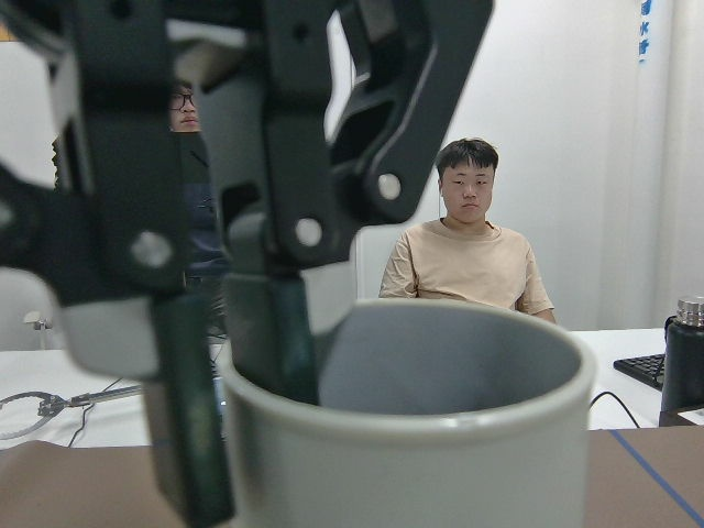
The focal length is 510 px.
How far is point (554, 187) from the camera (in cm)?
256.0
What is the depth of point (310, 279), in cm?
11.2
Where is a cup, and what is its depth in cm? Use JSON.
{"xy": [448, 422], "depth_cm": 8.4}
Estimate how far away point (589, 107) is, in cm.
249.3
